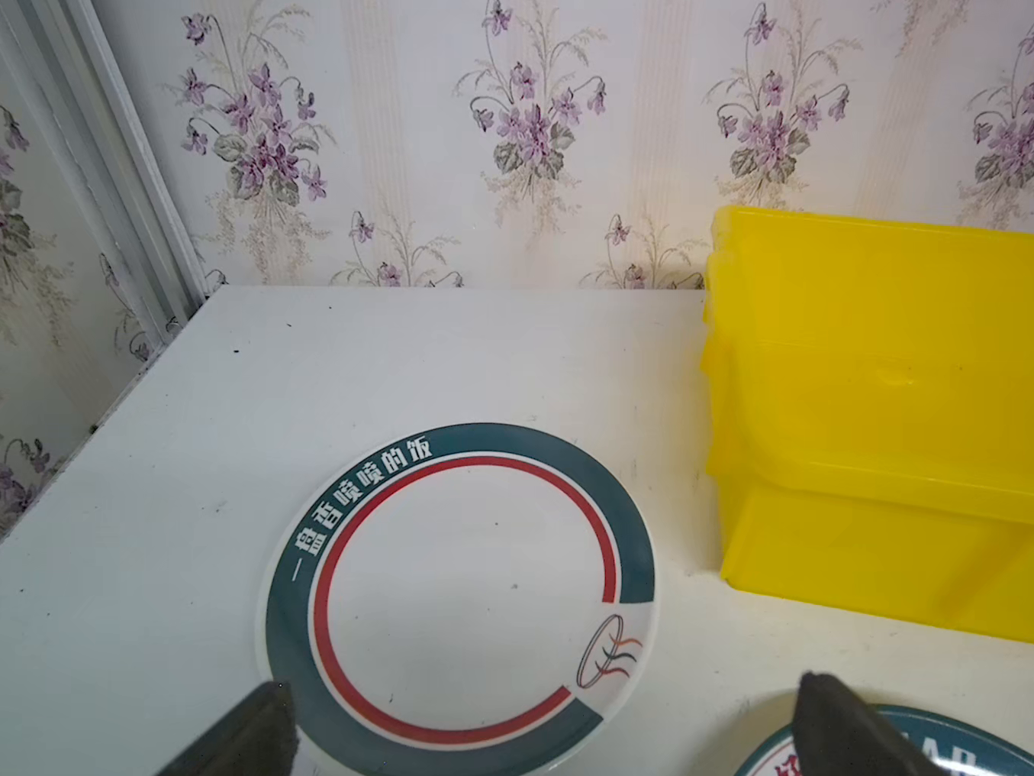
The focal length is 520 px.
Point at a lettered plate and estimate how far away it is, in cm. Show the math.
Pixel: (460, 607)
Endpoints: (263, 660), (652, 556)
Apparent span = √((652 − 263)² + (660 − 556)²) = 403 px
Real span ≈ 17.2 cm
Distance from the camera = focal length × real span / apparent span = 520 × 17.2 / 403 = 22.2 cm
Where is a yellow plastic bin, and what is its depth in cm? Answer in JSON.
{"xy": [1004, 413], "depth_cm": 35.3}
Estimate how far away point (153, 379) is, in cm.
36.2
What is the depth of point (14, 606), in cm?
23.7
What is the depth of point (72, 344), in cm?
37.9
